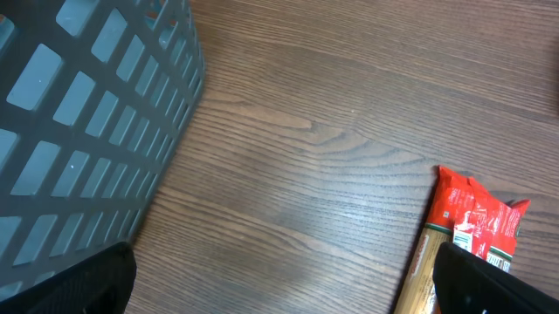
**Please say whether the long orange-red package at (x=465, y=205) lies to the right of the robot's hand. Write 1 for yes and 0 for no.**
1

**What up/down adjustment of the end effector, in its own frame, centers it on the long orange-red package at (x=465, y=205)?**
The gripper should go 3.6 inches down.

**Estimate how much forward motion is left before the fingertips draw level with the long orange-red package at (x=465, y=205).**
Close to 6.2 inches.

